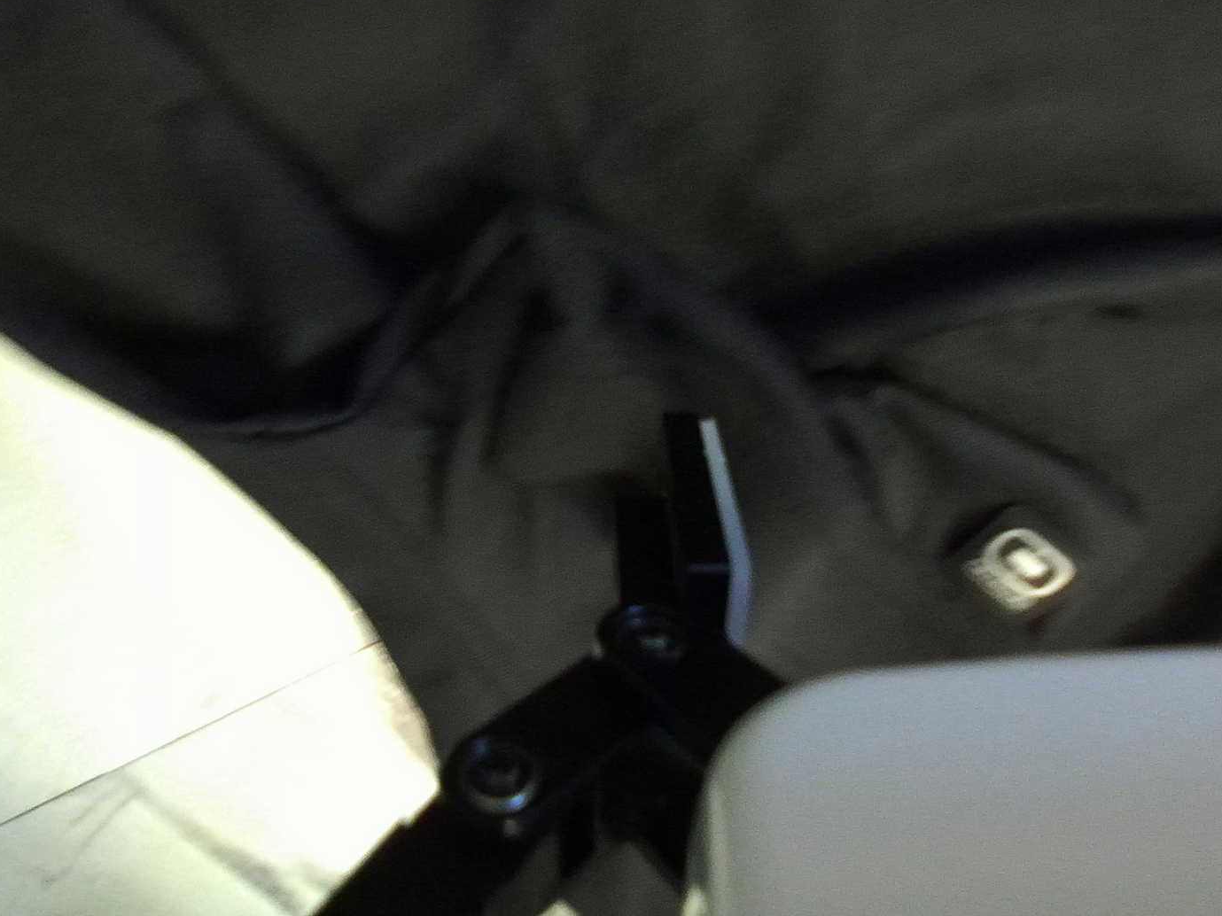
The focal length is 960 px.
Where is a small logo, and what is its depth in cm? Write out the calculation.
Pixel: (1022, 569)
Edge pixels: (991, 598), (1048, 541)
Size in pixels = √((1048 - 991)² + (598 - 541)²) = 81 px
Real size ≈ 1.8 cm
Depth = focal length × real size / size in pixels = 960 × 1.8 / 81 = 21.3 cm
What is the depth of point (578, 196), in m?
0.175
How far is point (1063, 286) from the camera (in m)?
0.177
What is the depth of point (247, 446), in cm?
18.5
